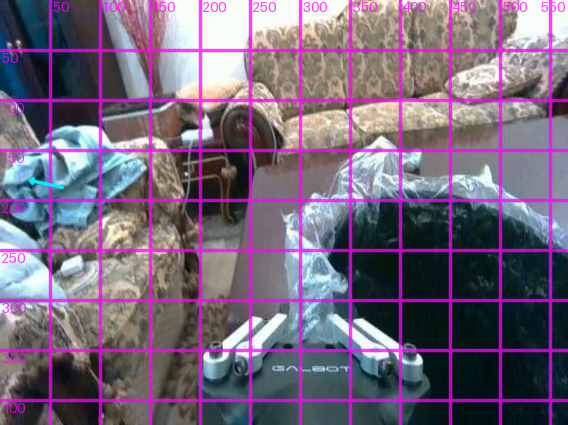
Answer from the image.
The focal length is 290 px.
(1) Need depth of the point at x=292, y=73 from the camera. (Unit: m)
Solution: 2.26 m
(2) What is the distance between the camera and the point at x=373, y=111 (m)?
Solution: 2.07 m
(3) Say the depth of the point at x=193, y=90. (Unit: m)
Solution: 2.23 m
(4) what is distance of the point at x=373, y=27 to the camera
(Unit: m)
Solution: 2.20 m
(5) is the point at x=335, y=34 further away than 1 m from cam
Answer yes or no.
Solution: yes
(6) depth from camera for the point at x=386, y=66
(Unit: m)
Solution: 2.24 m
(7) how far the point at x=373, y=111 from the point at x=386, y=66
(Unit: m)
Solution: 0.38 m
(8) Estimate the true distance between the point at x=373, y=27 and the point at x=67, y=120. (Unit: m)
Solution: 2.49 m
